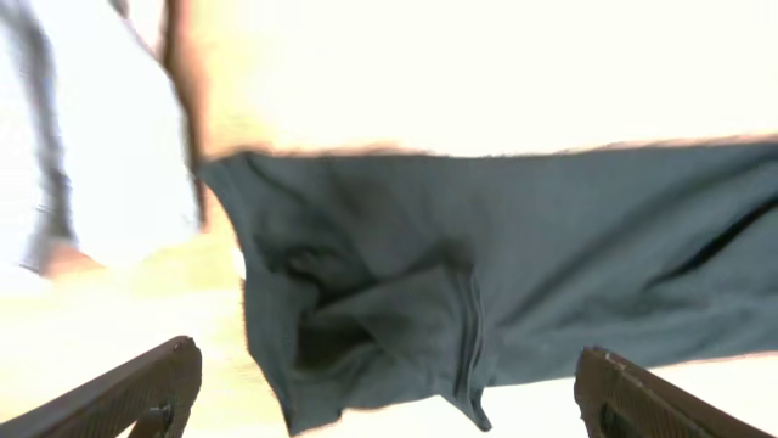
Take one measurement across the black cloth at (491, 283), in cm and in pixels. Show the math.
Real span ≈ 19.9 cm
Endpoints: (489, 159), (494, 385)
Span in pixels = sqrt((494 - 489)^2 + (385 - 159)^2) = 226 px
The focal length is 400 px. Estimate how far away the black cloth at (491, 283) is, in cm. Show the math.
Distance = focal length * real span / span in pixels = 400 * 19.9 / 226 = 35.2 cm
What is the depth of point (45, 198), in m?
0.243
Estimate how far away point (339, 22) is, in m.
0.309
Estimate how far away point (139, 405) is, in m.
0.073
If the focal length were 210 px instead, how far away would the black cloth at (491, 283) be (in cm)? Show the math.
Distance = focal length * real span / span in pixels = 210 * 19.9 / 226 = 18.5 cm
